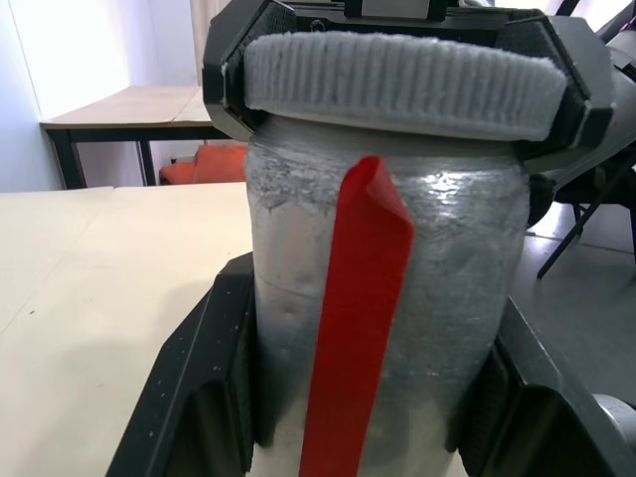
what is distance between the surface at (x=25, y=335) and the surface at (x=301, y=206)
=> 36.5 centimetres
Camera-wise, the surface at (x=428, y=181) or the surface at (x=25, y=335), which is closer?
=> the surface at (x=428, y=181)
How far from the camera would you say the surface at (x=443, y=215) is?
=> 5.7 centimetres
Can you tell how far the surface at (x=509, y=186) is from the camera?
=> 6.0 centimetres
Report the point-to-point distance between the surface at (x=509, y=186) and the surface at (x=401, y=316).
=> 2.7 centimetres
